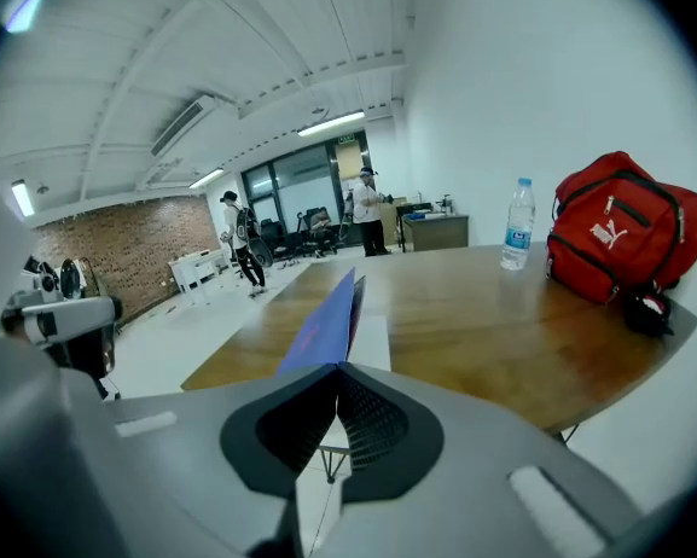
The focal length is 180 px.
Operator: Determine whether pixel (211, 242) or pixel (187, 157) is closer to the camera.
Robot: Pixel (187, 157).
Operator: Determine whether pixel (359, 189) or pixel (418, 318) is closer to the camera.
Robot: Pixel (418, 318).
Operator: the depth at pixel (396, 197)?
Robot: 3.43 m.
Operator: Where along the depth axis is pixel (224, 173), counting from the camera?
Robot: 3.82 m.
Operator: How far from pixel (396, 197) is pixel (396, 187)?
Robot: 0.19 m.
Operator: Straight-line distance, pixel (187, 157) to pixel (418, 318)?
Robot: 4.60 m.
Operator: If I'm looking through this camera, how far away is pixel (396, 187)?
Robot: 3.36 m.
